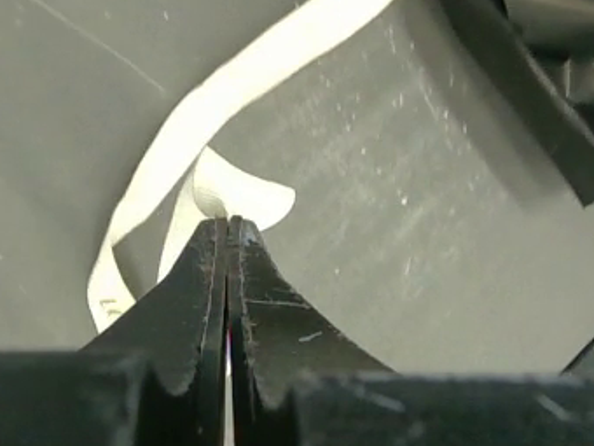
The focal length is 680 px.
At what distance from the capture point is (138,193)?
13.95 inches

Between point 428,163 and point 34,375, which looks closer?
point 34,375

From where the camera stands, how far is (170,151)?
357 millimetres

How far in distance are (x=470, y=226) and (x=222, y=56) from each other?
0.560 feet

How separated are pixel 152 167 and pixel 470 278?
190 millimetres

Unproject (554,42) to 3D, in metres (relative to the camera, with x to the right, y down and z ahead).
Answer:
(0.133, -0.094, 0.362)

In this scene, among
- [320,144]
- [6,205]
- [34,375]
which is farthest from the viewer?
[320,144]

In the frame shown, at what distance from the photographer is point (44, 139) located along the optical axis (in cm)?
34.4

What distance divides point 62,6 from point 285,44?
0.401 feet

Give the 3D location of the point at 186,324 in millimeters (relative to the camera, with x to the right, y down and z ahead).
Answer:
(-14, 13, 89)

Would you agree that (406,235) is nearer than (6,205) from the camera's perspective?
No

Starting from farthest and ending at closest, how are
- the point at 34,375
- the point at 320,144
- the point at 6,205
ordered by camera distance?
the point at 320,144 → the point at 6,205 → the point at 34,375

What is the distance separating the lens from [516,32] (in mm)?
353

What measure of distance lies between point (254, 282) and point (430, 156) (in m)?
0.31

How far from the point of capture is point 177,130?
1.173 ft

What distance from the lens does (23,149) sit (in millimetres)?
342

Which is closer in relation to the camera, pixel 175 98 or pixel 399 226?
pixel 175 98

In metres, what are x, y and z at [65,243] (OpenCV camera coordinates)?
(-0.120, 0.011, 0.347)

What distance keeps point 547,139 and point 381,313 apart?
13.0 centimetres

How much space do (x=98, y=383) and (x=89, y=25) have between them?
35.1cm

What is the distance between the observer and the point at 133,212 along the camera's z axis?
13.95 inches

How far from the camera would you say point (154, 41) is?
1.175 feet

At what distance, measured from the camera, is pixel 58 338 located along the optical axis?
13.65 inches
